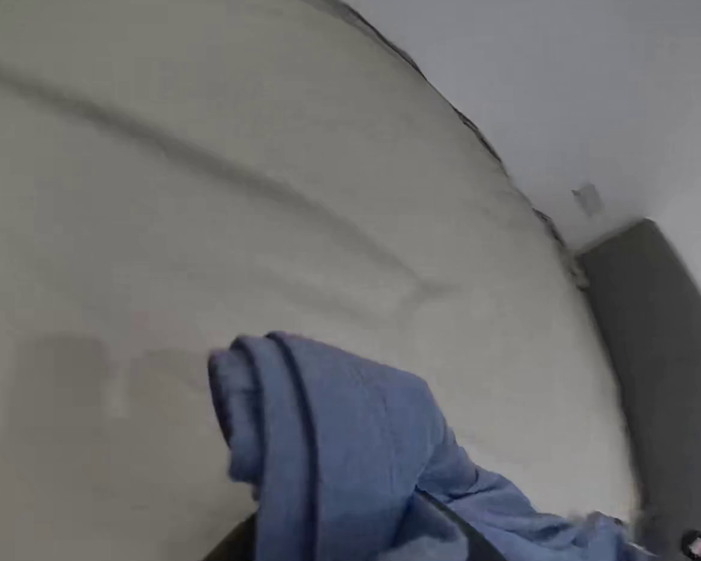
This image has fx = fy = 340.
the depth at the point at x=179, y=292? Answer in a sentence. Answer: The z-distance from the camera to the point at x=179, y=292 is 16.7 cm.
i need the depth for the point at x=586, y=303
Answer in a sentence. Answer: The point at x=586, y=303 sits 127.6 cm from the camera.
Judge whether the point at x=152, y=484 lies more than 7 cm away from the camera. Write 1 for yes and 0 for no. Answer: 1
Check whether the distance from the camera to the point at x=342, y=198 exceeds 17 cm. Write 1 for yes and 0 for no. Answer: 1
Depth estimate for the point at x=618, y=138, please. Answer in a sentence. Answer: Measured from the camera, the point at x=618, y=138 is 106.5 cm away.
